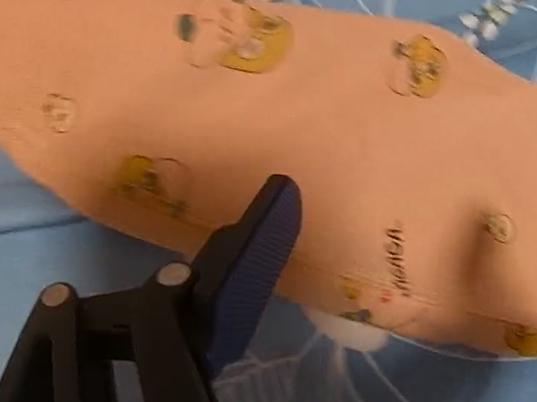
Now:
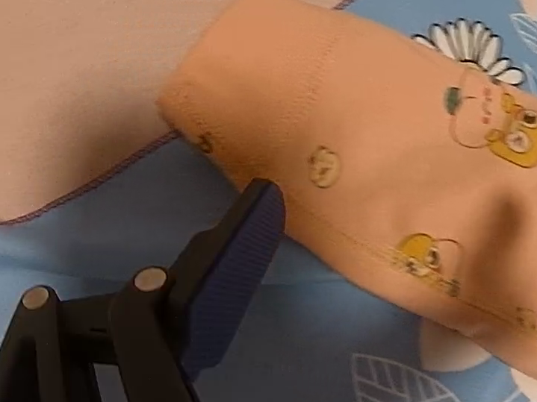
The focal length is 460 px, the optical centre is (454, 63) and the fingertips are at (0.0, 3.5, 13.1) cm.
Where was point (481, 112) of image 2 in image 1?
[219, 32]
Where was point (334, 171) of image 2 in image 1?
[71, 116]
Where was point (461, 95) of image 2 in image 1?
[196, 20]
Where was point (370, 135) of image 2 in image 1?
[107, 78]
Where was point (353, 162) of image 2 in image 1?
[90, 105]
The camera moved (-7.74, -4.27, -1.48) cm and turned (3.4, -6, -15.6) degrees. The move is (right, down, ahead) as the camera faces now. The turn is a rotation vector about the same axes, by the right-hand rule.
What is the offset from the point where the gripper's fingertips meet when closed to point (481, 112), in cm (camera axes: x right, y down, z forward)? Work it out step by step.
In image 1: (219, 32)
Lens distortion: too large to triangulate
Depth: about 17.8 cm
Right of the camera = (x - centre x) * depth / focal length = (481 - 454) * 17.8 / 460 = 1.0 cm
Down from the camera = (y - centre y) * depth / focal length = (112 - 63) * 17.8 / 460 = 1.9 cm
From the fingertips = (right, down, depth) - fingertips = (1.0, 1.9, 17.8) - (0.0, 3.5, 13.1) = (1.0, -1.6, 4.7) cm
Between the fingers? no
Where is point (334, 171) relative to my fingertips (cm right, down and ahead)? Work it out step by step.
In image 1: (71, 116)
Lens distortion: too large to triangulate
Depth: about 13.6 cm
Right of the camera: about -3.7 cm
Down from the camera: about 3.3 cm
From the fingertips = (right, down, depth) - fingertips = (-3.7, 3.3, 13.6) - (0.0, 3.5, 13.1) = (-3.7, -0.2, 0.5) cm
Between the fingers? maybe
